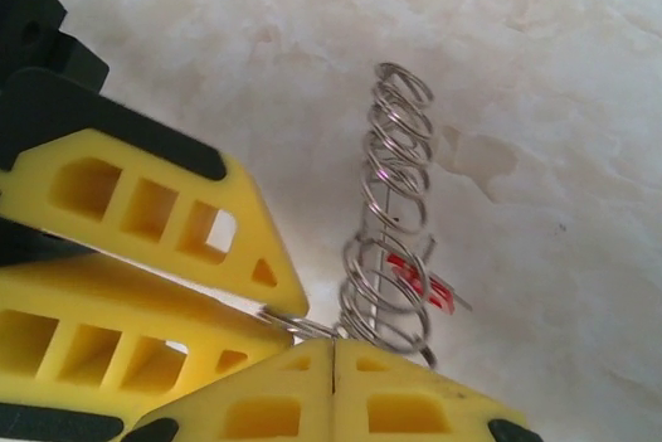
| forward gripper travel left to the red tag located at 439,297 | 10.4 cm |
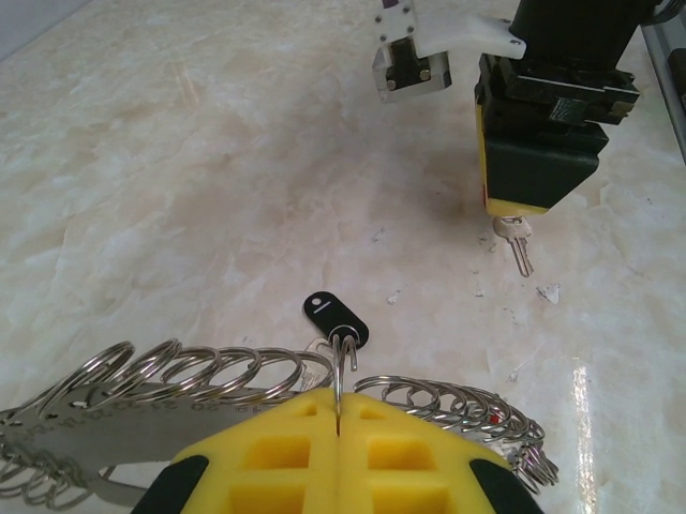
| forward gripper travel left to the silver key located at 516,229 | 19.9 cm |
